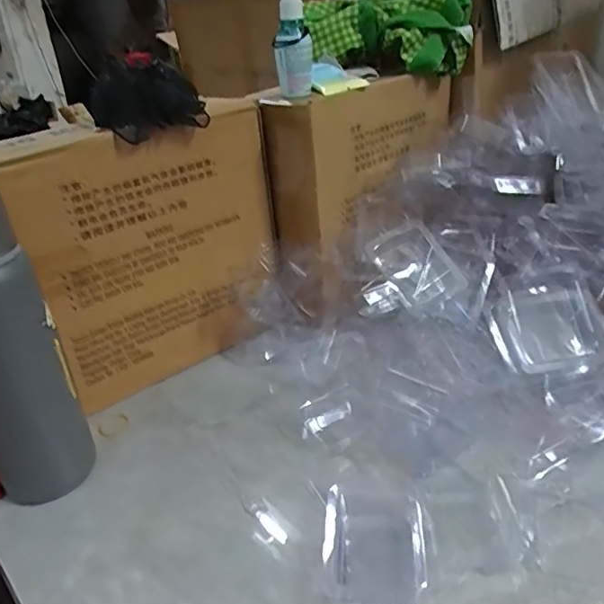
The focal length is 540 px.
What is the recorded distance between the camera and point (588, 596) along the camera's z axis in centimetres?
36.5

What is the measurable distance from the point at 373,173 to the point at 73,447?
1.463 ft

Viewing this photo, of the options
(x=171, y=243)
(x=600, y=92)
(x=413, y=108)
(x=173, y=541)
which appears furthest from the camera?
(x=413, y=108)

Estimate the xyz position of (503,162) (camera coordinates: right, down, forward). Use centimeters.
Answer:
(24.4, -16.9, 66.5)

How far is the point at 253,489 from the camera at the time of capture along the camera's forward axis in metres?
0.455

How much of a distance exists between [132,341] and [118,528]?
7.78 inches

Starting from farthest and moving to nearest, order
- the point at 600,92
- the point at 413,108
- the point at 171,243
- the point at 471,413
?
the point at 413,108 → the point at 600,92 → the point at 171,243 → the point at 471,413

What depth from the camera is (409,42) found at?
636mm

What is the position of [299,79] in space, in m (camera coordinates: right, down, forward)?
(-0.003, -0.234, 0.566)

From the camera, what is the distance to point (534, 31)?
720 millimetres

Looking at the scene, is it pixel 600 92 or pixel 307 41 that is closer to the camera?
pixel 307 41

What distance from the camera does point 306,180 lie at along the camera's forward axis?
0.581 m

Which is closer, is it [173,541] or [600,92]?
[173,541]

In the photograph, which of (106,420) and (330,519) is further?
(106,420)

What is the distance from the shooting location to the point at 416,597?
0.373 metres

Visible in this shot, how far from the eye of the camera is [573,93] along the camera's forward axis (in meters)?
0.631

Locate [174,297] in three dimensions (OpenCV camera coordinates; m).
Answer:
(-0.139, -0.006, 0.586)

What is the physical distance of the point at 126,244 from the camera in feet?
1.716

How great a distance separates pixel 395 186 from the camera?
685 mm

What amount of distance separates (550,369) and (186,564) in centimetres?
34.3

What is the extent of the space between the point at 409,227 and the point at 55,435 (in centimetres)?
41.7

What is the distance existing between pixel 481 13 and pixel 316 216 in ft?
1.137

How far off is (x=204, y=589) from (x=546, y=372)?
0.330 meters
